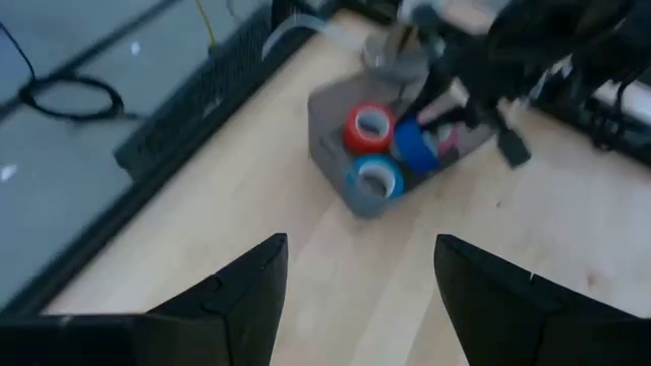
depth of the surface at (301, 349) approximately 30.0cm
depth of the surface at (526, 67) approximately 28.2cm
depth of the surface at (181, 65) approximately 151.9cm
depth of the surface at (360, 207) approximately 35.6cm
depth of the surface at (150, 261) approximately 31.3cm
depth of the surface at (31, 201) approximately 113.9cm
For this image, determine the depth of the surface at (87, 292). approximately 29.3cm
